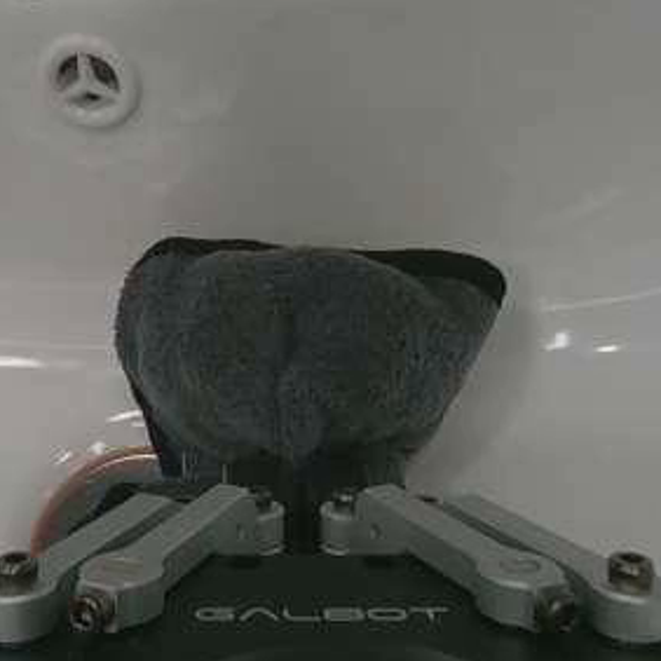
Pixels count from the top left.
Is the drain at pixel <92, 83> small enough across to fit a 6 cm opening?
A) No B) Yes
B)
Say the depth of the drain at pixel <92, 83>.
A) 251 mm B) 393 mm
A)
